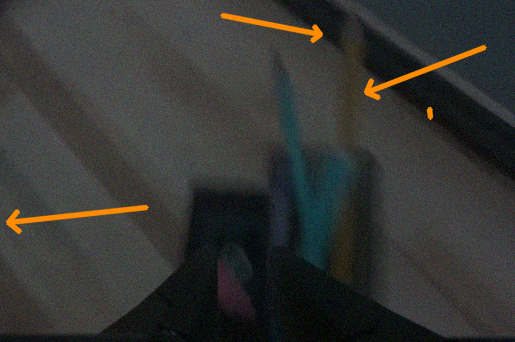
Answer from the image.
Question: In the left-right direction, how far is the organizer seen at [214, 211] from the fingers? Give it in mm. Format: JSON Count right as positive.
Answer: {"right_mm": -7}

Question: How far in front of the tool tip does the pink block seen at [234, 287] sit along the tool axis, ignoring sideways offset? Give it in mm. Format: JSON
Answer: {"estimate_mm": 122}

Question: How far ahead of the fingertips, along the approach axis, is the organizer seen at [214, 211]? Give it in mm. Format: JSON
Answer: {"estimate_mm": 165}

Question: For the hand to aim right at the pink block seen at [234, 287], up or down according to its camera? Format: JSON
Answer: {"estimate": "down"}

